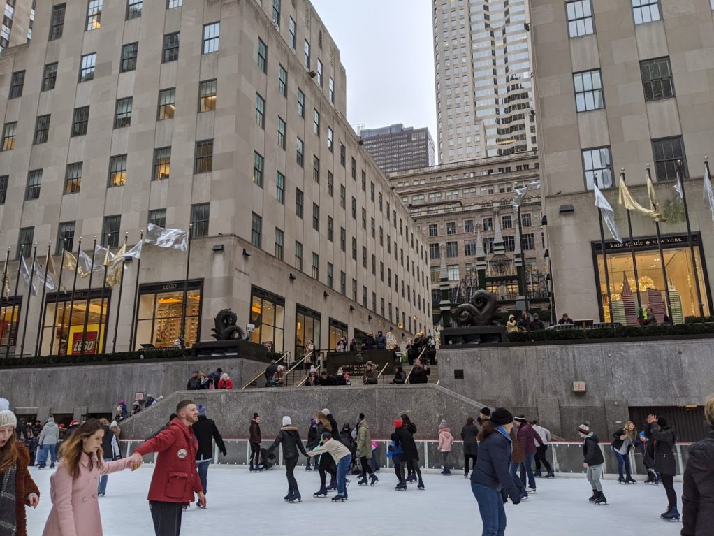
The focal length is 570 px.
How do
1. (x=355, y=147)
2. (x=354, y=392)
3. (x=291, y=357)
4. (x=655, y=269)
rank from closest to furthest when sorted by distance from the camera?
(x=354, y=392) → (x=655, y=269) → (x=291, y=357) → (x=355, y=147)

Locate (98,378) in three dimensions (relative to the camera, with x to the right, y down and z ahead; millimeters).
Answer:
(-13300, 5688, 29527)

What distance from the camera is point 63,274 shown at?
1489 inches

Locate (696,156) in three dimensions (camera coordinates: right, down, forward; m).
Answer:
(18.43, -6.02, 31.08)

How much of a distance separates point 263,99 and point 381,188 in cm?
2900

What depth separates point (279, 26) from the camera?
4667 cm

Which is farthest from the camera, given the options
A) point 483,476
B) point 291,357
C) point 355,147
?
point 355,147

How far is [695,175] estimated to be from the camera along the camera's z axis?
101 ft

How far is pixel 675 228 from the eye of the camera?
30283mm

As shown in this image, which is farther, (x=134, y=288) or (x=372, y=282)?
(x=372, y=282)

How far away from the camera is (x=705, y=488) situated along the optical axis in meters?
4.73

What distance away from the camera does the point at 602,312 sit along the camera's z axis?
30.5 meters

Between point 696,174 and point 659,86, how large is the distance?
220 inches

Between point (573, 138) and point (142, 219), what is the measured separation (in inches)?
1062

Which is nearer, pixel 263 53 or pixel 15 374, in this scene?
pixel 15 374

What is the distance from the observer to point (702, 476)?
4.76 metres

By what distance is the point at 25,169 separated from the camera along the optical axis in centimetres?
4141

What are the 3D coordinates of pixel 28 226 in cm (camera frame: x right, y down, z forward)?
(-2296, -293, 4003)

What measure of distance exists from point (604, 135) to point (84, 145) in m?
34.0

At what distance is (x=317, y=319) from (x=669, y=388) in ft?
92.3

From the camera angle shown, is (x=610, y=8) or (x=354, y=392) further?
(x=610, y=8)

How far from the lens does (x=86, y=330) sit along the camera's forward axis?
33997 millimetres

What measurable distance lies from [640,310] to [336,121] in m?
37.4
